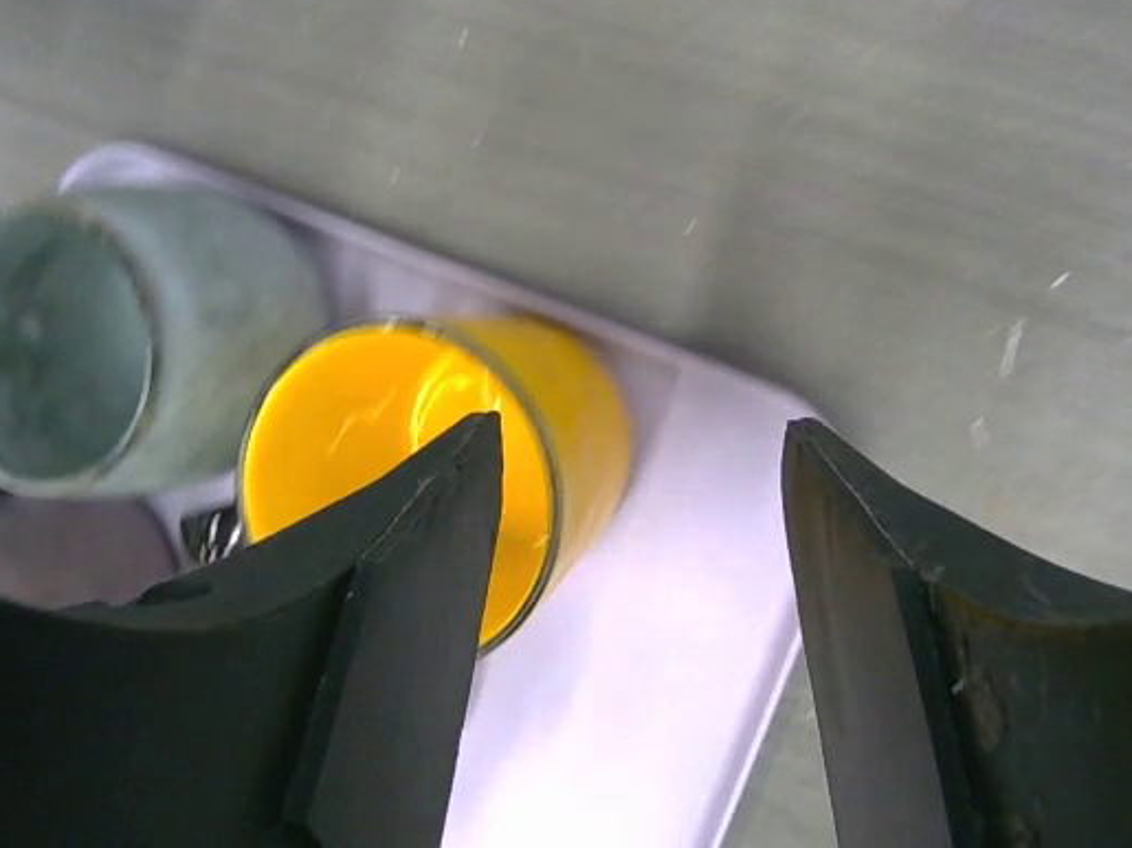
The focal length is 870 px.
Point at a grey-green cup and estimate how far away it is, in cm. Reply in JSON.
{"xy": [148, 348], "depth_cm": 22.5}
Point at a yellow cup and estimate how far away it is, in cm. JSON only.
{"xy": [379, 387], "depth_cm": 22.9}
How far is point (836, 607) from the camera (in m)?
0.106
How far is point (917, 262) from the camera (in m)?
0.267
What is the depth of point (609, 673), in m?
0.293
